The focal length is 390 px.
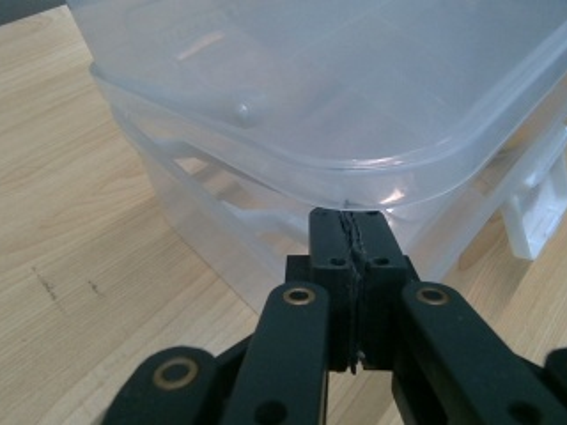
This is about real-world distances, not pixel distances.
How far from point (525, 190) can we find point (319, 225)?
15.4cm

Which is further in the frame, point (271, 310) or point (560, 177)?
point (560, 177)

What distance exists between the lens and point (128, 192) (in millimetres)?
290

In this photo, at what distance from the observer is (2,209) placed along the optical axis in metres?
0.275

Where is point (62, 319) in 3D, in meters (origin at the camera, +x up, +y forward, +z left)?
(-0.064, 0.236, 0.132)

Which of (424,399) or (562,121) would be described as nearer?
(424,399)

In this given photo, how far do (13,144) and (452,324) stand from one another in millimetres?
348

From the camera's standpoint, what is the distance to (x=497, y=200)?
7.47 inches

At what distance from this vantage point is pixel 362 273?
81 mm

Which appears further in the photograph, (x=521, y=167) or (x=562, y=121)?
(x=562, y=121)

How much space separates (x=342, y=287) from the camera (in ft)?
0.264

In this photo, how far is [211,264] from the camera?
256 mm

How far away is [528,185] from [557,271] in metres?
0.123

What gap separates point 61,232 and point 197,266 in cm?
9.6

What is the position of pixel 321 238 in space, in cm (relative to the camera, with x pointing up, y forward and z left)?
(-0.6, 9.4, -0.9)

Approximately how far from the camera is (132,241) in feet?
0.879

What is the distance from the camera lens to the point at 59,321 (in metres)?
0.235
